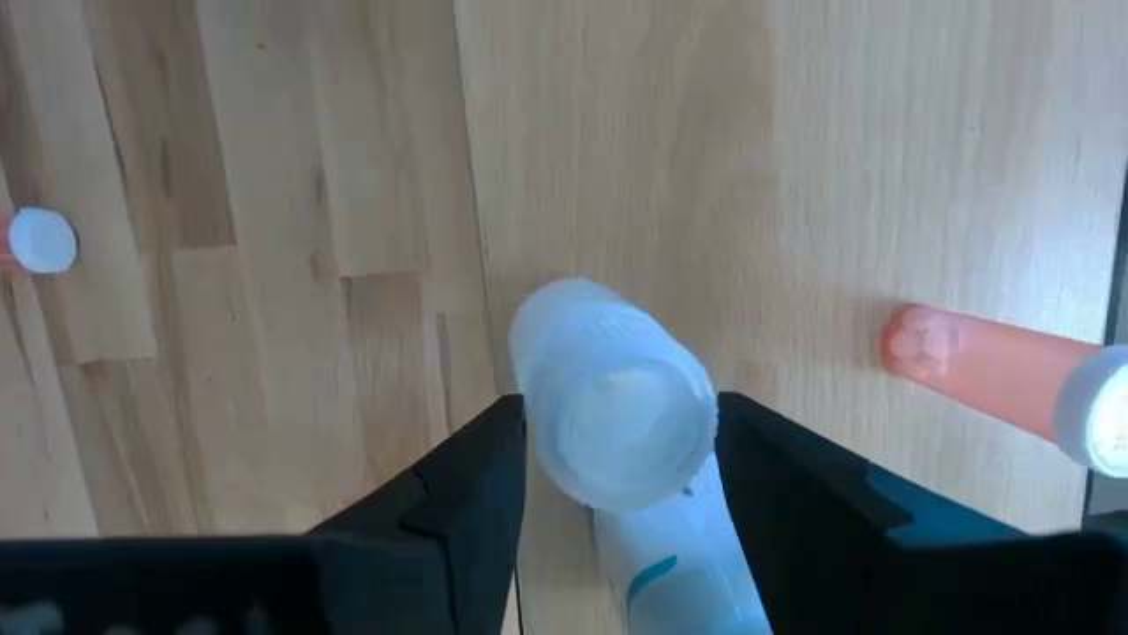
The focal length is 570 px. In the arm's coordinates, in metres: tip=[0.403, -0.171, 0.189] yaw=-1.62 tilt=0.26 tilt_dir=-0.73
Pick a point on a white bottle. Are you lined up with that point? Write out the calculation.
White bottle: at (615, 420)
Going straight down, the gripper lands at: (630, 416)
Error right in the image ≈ -0.006 m
Error up in the image ≈ 0.005 m
Image right, in the arm's axes = (cos(yaw), sin(yaw)) = (cos(-1.62), sin(-1.62)) = (-0.049, -0.999)
Image up, in the arm's axes = (-sin(yaw), cos(yaw)) = (0.999, -0.049)
Move = error right × image right + error up × image up = -0.006 × (-0.049, -0.999) + 0.005 × (0.999, -0.049) = (0.005, 0.006) m
New position = tip + move = (0.403, -0.171) + (0.005, 0.006) = (0.408, -0.165) m
Distance to move = √(0.005² + 0.006²) = 0.008 m
Lined up (within 0.02 m)? 0.008 < 0.02, so yes
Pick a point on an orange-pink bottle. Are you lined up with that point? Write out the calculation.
Orange-pink bottle: at (987, 373)
Going straight down, the gripper lands at: (630, 416)
Error right in the image ≈ 0.095 m
Error up in the image ≈ 0.002 m
Image right, in the arm's axes = (cos(yaw), sin(yaw)) = (cos(-1.62), sin(-1.62)) = (-0.049, -0.999)
Image up, in the arm's axes = (-sin(yaw), cos(yaw)) = (0.999, -0.049)
Move = error right × image right + error up × image up = 0.095 × (-0.049, -0.999) + 0.002 × (0.999, -0.049) = (-0.003, -0.095) m
New position = tip + move = (0.403, -0.171) + (-0.003, -0.095) = (0.400, -0.266) m
Distance to move = √((-0.003)² + (-0.095)²) = 0.095 m
Lined up (within 0.02 m)? 0.095 ≥ 0.02, so no
